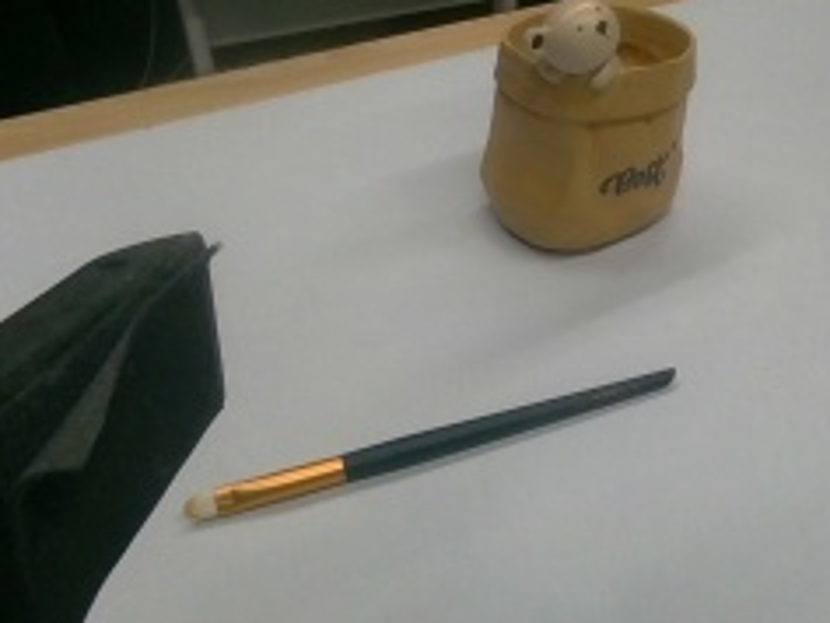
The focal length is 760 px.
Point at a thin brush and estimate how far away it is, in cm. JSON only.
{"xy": [429, 446], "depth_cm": 22.5}
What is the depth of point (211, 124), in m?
0.40
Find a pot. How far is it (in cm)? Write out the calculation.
Position in the image: (586, 134)
Opposite edges: (568, 250), (606, 1)
Size in pixels = sqrt((606 - 568)^2 + (250 - 1)^2) = 252 px
Actual size ≈ 9.6 cm
Depth = focal length * actual size / size in pixels = 760 * 9.6 / 252 = 29.0 cm
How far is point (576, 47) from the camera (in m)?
0.25
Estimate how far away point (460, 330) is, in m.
0.27
